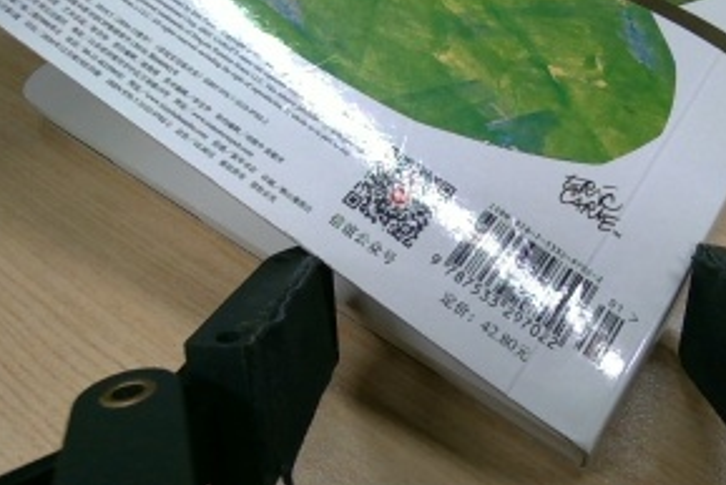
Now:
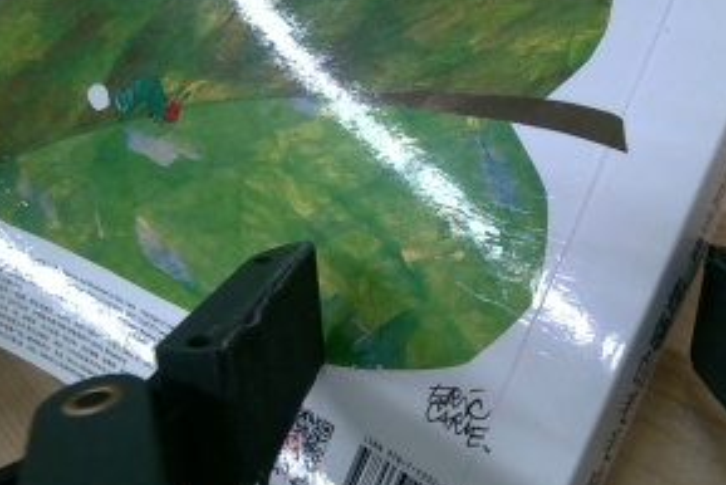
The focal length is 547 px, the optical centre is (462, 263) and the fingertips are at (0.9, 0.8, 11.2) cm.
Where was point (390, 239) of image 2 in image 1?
[538, 54]
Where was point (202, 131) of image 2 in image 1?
out of view
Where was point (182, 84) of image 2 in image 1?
out of view
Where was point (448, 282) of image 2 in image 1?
[590, 100]
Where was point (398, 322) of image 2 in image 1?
[538, 117]
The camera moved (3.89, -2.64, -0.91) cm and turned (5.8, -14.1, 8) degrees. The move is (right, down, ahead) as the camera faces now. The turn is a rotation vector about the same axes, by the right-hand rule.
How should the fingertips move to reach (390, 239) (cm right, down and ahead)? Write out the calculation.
Same point in image 1: (538, 54)
Lens distortion: small
With the camera's turn undone = (538, 54) rotated by (-5.8, 14.1, -8) degrees = (650, 87)
Parallax in x = 650 − 390 = 260 px
Pixels from centre = 650 − 462 = 188 px
Depth = (focal length × move right − pixels from centre × move ahead) ÷ parallax = (547 × 3.89 − 188 × (-0.91)) ÷ 260 = (2127.83 − (-171.08)) ÷ 260 = 2298.91 ÷ 260 = 8.8 cm
Right of the camera = (x − centre x) × depth ÷ focal length = (390 − 462) × 8.8 ÷ 547 = -1.2 cm
Down from the camera = (y − centre y) × depth ÷ focal length = (239 − 263) × 8.8 ÷ 547 = -0.4 cm
Offset = (right, down, depth) − fingertips = (-1.2, -0.4, 8.8) − (0.9, 0.8, 11.2) = (-2.1, -1.2, -2.4) cm
Between the fingers? no
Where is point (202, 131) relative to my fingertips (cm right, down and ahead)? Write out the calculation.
Same point in image 1: out of view, so can't triangulate
Depth by eye ≈ 11.8 cm
Right of the camera = (x − centre x) × depth ÷ focal length = (202 − 462) × 11.8 ÷ 547 = -5.6 cm
Down from the camera = (y − centre y) × depth ÷ focal length = (131 − 263) × 11.8 ÷ 547 = -2.8 cm
Offset = (right, down, depth) − fingertips = (-5.6, -2.8, 11.8) − (0.9, 0.8, 11.2) = (-6.5, -3.6, 0.6) cm
Between the fingers? no
